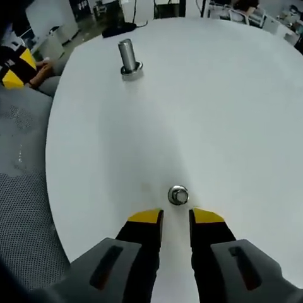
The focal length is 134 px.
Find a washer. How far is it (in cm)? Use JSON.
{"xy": [178, 195], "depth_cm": 13.3}
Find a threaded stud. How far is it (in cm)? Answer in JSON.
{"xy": [127, 57], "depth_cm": 15.0}
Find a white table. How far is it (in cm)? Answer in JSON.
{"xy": [244, 114], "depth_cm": 16.5}
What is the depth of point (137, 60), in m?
0.21
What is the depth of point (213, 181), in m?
0.14
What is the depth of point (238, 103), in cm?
17.2
